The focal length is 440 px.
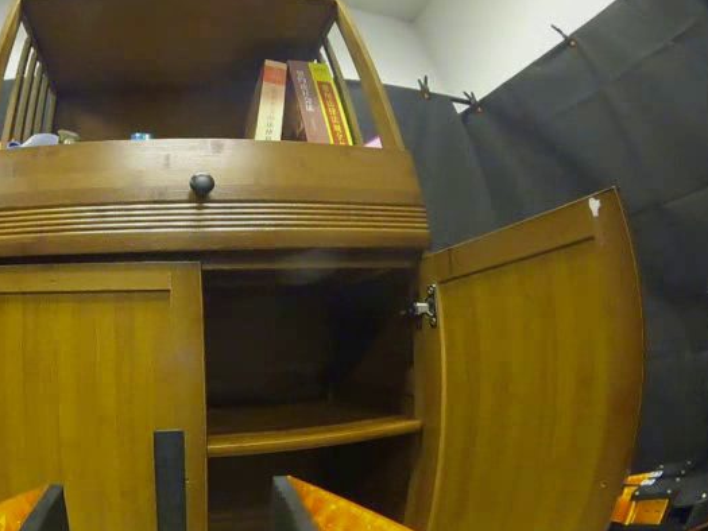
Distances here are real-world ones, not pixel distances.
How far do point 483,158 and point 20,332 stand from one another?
1.455 meters

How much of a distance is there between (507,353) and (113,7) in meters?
0.857

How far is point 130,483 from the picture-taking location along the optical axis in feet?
1.125

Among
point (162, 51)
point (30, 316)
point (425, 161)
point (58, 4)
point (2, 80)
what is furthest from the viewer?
point (425, 161)

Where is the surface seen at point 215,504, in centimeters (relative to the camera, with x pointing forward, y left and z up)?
(70.0, 22.5, -53.5)

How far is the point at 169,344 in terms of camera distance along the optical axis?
0.398 metres

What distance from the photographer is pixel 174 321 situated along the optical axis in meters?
0.406

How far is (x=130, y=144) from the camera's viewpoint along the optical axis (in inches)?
17.12

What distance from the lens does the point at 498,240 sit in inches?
17.40

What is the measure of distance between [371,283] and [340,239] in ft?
0.662

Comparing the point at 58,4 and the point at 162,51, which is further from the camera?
the point at 162,51

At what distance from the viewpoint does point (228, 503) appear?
0.714 metres

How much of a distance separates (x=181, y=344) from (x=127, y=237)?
0.461 feet

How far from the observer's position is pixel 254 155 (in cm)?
49.4

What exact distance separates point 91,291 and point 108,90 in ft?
2.255

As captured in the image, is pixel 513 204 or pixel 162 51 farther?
pixel 513 204

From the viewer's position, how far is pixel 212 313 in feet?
2.477

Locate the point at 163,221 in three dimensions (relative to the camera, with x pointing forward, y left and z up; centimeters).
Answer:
(42.1, 19.8, 5.5)

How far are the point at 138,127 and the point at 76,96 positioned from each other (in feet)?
0.582

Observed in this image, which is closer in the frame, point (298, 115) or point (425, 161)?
point (298, 115)

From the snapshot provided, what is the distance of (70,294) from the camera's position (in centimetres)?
36.6

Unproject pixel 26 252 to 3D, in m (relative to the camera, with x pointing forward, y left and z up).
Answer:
(0.347, 0.329, 0.020)

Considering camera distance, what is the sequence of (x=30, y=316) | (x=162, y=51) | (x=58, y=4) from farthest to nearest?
(x=162, y=51) > (x=58, y=4) > (x=30, y=316)
